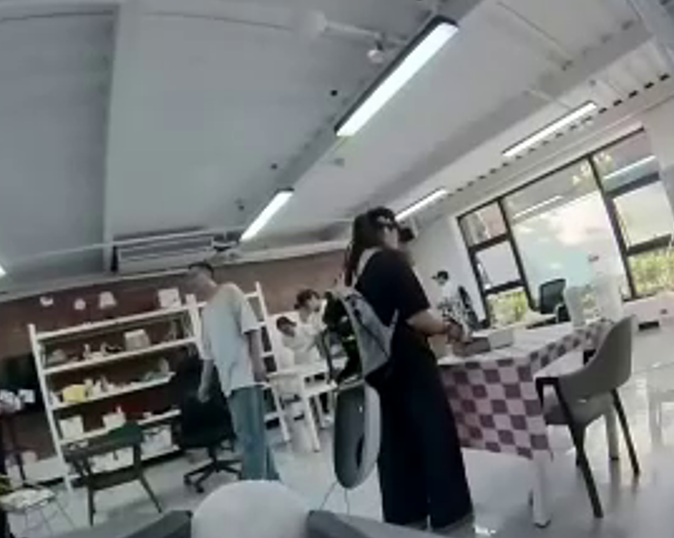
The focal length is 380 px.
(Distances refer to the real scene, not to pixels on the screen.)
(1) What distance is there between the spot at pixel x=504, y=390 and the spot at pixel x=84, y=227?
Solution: About 432.3 cm apart.
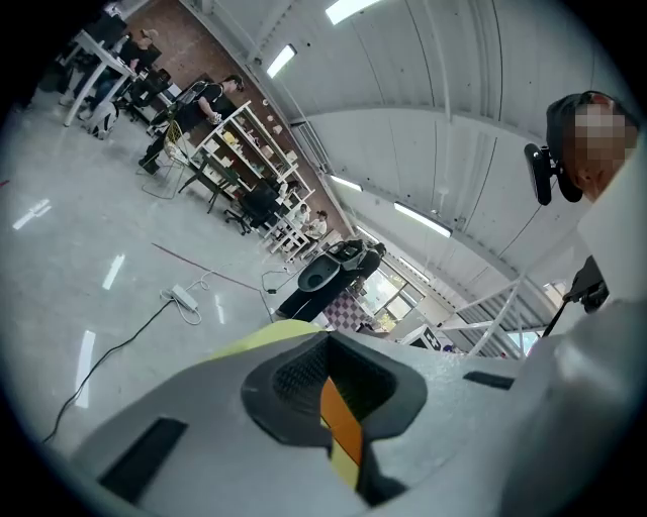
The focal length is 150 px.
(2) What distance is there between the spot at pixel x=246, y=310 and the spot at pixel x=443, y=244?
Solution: About 394.2 cm apart.
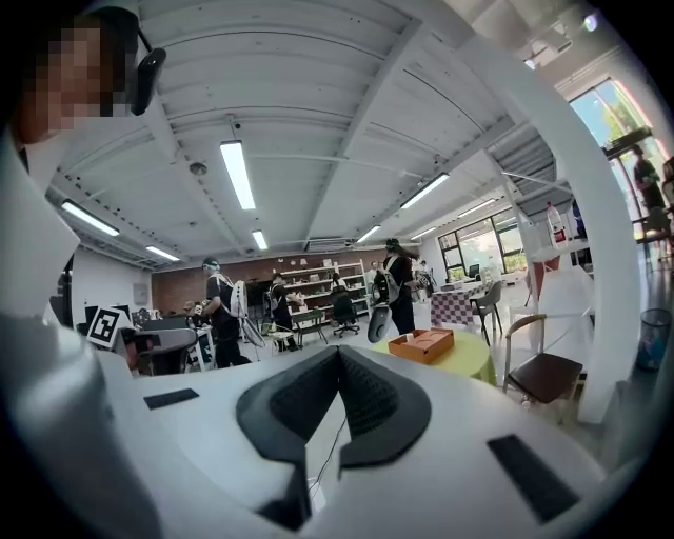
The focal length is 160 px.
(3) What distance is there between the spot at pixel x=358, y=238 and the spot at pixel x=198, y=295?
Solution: About 592.0 cm apart.
